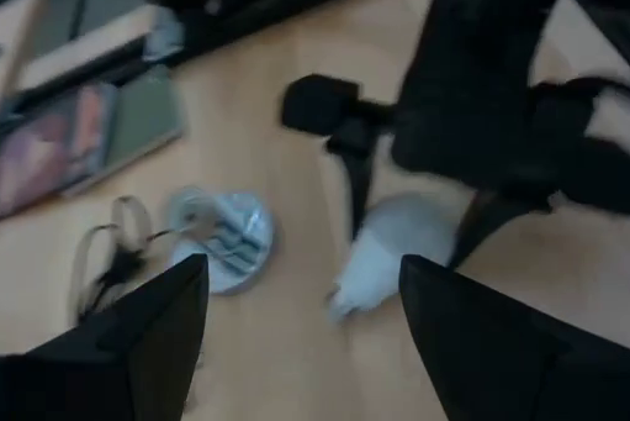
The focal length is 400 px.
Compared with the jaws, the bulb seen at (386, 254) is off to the right.
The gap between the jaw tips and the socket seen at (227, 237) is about 23.4 cm.
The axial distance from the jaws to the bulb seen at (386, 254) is 13.5 cm.
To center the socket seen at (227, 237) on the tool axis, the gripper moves 4.3 cm left and 9.0 cm down.
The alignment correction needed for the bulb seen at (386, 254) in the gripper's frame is 6.8 cm right and 6.7 cm down.
